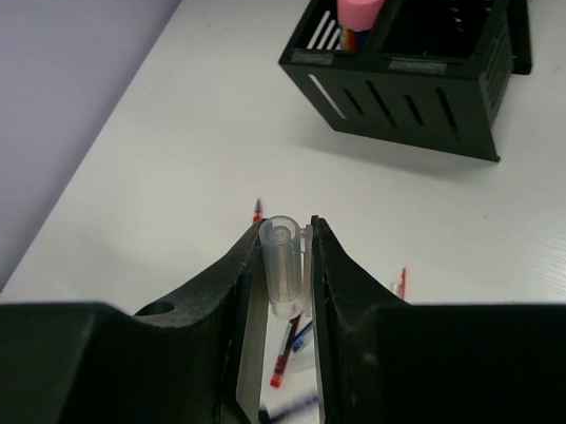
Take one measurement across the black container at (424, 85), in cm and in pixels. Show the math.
Physical size: about 22.6 cm
Edge pixels: (299, 23), (530, 67)
Apparent size = sqrt((530 - 299)^2 + (67 - 23)^2) = 235 px
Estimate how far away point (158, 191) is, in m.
0.59
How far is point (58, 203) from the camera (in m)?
0.71
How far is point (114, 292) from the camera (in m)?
0.55
